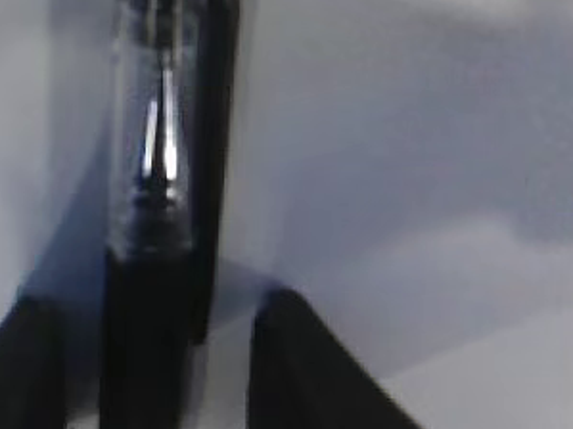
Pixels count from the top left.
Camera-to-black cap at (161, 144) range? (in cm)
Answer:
10 centimeters
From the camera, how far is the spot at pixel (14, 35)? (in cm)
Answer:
10 centimeters
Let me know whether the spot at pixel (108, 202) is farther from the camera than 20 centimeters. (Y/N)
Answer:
N
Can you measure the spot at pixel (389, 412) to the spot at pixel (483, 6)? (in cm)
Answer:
4 centimeters
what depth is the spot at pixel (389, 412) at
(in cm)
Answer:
9 centimeters
